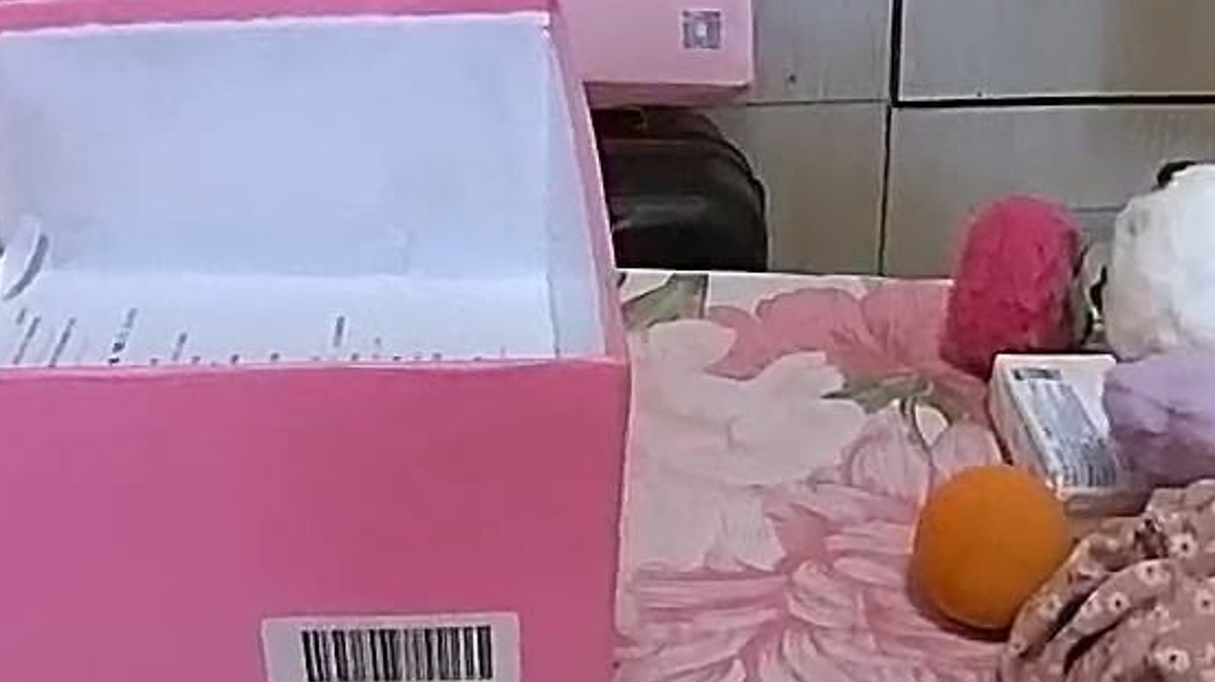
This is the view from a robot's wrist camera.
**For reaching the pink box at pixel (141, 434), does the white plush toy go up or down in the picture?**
Down

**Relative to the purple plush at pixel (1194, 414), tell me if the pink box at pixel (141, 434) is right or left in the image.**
Left

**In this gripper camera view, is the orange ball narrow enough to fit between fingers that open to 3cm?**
No

